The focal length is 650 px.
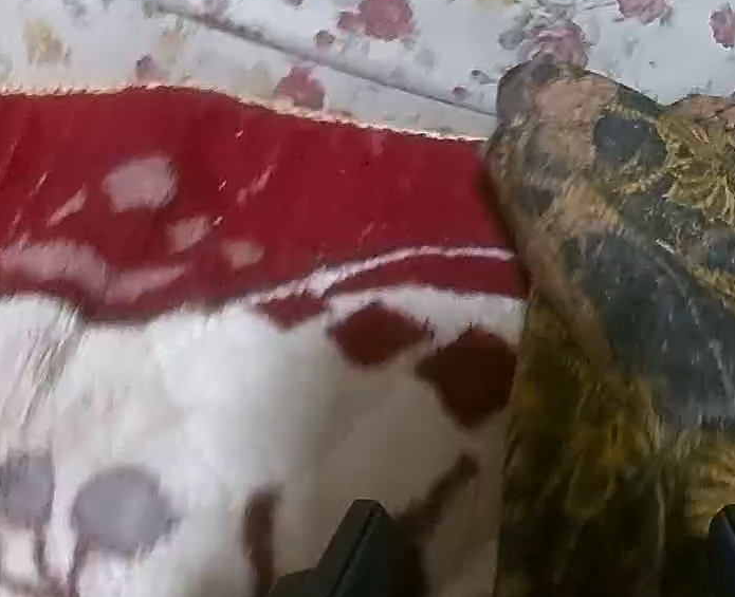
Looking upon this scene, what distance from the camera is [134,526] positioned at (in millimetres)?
143

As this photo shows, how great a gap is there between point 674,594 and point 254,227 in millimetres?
176

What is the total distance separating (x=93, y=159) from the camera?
24.5 centimetres

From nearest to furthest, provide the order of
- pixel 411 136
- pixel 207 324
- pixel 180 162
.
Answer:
pixel 207 324
pixel 180 162
pixel 411 136

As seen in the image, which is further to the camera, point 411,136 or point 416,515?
point 411,136

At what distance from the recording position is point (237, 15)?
0.27 meters

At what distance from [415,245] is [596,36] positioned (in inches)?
5.10

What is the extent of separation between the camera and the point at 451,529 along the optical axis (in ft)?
0.47

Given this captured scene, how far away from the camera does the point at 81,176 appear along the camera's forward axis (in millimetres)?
237

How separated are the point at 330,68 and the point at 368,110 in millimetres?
26

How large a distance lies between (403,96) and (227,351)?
151 millimetres

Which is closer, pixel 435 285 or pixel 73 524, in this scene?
pixel 73 524

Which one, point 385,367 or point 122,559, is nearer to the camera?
point 122,559

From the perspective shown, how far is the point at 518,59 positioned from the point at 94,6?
0.658ft

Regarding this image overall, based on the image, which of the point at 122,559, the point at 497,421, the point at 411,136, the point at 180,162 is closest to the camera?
the point at 122,559

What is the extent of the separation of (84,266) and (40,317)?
24mm

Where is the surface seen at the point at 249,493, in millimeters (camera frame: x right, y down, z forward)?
(-30, 45, 149)

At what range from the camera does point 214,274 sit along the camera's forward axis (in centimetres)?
20.8

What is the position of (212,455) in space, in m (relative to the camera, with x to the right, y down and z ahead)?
(-0.040, 0.038, 0.157)

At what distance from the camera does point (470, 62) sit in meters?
0.27

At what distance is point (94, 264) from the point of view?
20.1cm

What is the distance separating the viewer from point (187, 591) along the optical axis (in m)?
0.13

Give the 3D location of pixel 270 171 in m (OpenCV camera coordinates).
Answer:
(-0.040, -0.050, 0.253)
